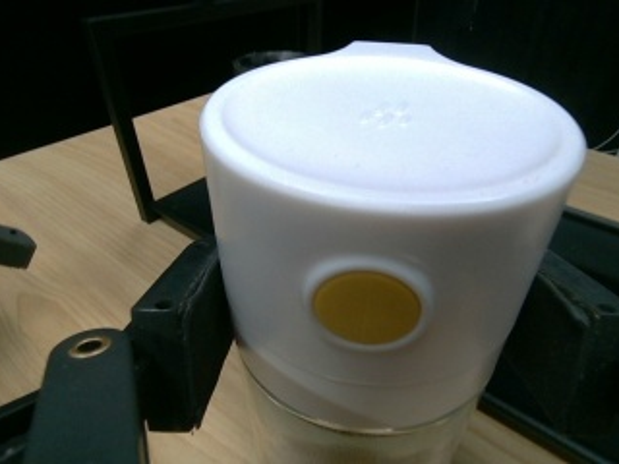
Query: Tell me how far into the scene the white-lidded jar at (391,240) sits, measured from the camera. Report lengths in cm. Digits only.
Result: 5.1
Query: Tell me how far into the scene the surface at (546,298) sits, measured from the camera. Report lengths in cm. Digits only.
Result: 7.3
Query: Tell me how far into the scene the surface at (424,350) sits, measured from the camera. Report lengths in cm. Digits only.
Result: 6.3
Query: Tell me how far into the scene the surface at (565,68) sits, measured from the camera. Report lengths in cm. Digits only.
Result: 161.9
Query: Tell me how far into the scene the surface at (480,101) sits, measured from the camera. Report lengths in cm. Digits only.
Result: 6.8
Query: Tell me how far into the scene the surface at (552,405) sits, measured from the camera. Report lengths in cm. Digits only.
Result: 7.1
